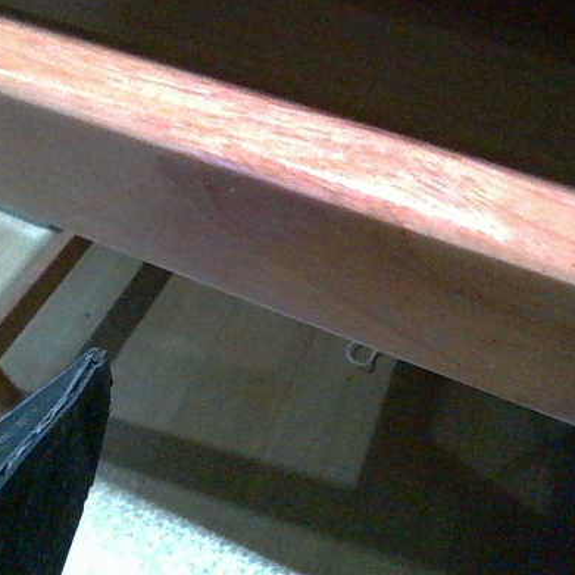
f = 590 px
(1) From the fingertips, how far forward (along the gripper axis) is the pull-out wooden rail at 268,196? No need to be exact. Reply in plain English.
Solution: The pull-out wooden rail at 268,196: 2 centimetres.
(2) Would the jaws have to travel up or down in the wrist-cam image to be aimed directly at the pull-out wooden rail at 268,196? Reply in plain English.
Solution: Shift up.
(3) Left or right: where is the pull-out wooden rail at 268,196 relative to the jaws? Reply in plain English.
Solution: Easy: left.
